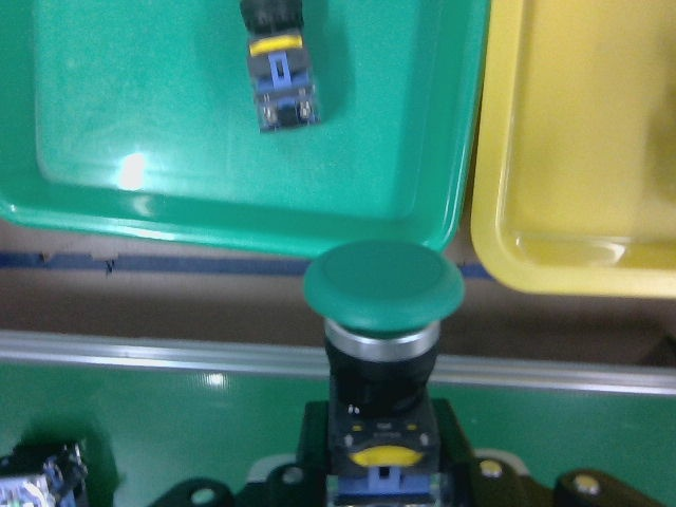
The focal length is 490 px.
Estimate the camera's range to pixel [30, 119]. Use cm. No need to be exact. 26cm
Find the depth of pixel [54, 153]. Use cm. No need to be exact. 27cm
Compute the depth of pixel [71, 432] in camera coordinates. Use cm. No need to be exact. 23cm
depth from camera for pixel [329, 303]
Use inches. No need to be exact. 5in
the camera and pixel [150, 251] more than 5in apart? yep
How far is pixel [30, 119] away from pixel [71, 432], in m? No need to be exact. 0.16m
